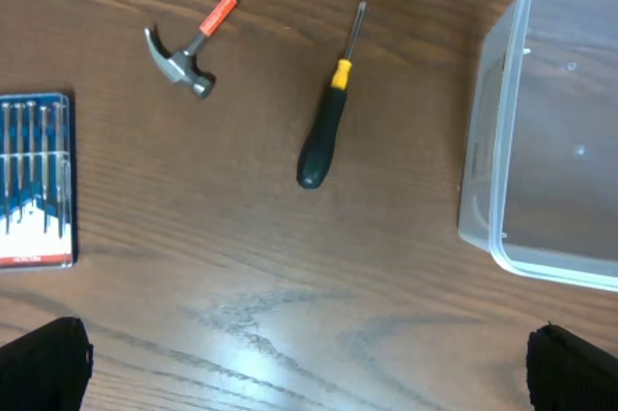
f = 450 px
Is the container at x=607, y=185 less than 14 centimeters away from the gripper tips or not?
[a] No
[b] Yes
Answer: [a] No
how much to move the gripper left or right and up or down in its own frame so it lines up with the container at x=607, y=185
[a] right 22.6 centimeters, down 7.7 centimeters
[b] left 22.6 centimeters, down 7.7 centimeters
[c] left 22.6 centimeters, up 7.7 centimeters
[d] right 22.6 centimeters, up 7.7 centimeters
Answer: [a] right 22.6 centimeters, down 7.7 centimeters
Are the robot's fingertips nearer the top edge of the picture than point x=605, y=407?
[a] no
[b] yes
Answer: [b] yes
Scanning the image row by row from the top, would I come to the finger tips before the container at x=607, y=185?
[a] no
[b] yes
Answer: [a] no
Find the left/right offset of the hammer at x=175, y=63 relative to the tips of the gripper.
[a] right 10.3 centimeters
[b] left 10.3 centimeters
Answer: [b] left 10.3 centimeters
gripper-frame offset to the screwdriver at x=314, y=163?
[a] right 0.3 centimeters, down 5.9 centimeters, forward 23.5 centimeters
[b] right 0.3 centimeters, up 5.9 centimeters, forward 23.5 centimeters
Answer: [a] right 0.3 centimeters, down 5.9 centimeters, forward 23.5 centimeters
